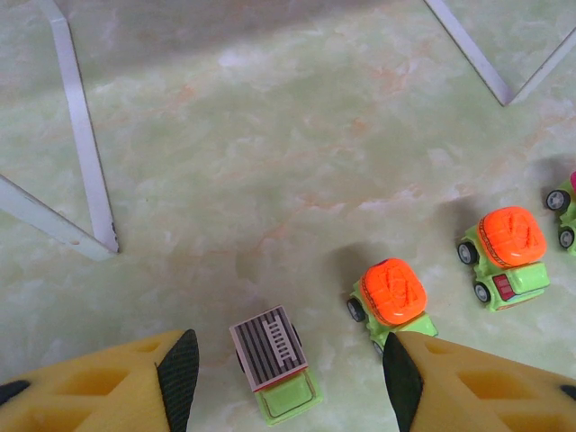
Is the orange-topped car near (389, 297) to the gripper's left or to its right?
Right
remaining TCP advance to the orange-topped car near (389, 297)?
About 5.6 cm
